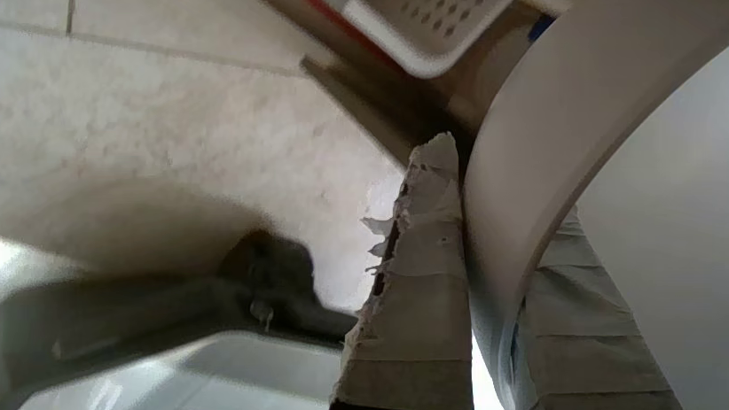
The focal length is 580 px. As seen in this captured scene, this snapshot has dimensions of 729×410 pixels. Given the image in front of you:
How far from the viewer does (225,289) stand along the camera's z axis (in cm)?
52.4

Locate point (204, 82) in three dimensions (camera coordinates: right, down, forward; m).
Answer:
(-0.166, -0.128, 0.622)

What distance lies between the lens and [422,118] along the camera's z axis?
1.815 feet

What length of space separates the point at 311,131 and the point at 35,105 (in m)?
0.276

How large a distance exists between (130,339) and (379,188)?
385 millimetres

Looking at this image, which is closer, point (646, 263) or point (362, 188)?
point (646, 263)

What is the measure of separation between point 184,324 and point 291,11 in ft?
0.919

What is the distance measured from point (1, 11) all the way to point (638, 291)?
57.1 cm

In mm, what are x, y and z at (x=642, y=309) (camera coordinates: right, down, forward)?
(72, 27, 142)

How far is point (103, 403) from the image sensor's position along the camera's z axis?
0.468 m

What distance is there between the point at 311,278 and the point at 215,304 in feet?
0.571

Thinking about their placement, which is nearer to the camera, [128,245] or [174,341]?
[174,341]

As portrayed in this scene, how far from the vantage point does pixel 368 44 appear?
1.959 ft

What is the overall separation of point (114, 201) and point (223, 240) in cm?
13.0

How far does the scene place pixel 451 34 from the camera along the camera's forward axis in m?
0.409

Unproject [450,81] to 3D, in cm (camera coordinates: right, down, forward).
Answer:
(8.2, -11.9, 54.3)

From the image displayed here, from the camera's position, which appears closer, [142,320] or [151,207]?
[142,320]

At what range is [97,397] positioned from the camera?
465mm

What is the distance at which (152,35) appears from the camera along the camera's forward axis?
22.82 inches

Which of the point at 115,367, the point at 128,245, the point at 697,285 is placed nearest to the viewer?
the point at 697,285

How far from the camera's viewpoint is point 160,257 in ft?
2.284

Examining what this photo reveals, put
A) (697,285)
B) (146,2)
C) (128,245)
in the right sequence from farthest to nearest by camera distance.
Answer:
(128,245), (146,2), (697,285)

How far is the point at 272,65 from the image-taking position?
25.25 inches
